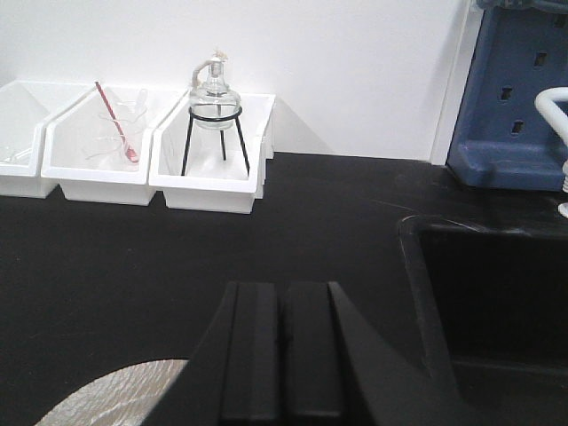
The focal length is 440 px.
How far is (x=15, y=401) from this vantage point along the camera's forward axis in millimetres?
410

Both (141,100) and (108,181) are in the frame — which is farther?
(141,100)

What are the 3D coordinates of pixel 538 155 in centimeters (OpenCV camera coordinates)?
(42.2, -7.4, 73.6)

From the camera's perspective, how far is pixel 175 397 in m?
0.072

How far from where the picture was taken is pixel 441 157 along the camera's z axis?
2.633ft

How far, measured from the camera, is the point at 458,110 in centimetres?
75.4

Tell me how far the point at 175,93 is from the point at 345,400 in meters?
0.777

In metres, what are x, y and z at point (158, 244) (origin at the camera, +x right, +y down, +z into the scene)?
(-0.170, 0.061, 0.603)

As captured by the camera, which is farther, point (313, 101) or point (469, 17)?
point (313, 101)

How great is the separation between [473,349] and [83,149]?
0.726m

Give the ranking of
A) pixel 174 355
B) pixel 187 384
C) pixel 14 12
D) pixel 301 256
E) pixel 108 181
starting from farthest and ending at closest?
1. pixel 14 12
2. pixel 108 181
3. pixel 301 256
4. pixel 174 355
5. pixel 187 384

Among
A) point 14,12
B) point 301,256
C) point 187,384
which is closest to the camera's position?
point 187,384

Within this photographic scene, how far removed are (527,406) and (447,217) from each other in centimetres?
33.9

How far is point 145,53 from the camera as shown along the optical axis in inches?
30.26

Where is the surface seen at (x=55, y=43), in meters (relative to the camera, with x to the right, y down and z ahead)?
(-0.395, -0.274, 0.773)

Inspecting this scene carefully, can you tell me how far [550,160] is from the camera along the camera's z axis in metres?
0.725

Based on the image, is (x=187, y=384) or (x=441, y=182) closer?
(x=187, y=384)

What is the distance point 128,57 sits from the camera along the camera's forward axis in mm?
774

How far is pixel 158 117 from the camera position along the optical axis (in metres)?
0.684

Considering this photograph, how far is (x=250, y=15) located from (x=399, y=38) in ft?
0.800

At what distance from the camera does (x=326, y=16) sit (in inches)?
27.87

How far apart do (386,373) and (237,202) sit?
58.2cm

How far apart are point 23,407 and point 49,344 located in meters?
0.070
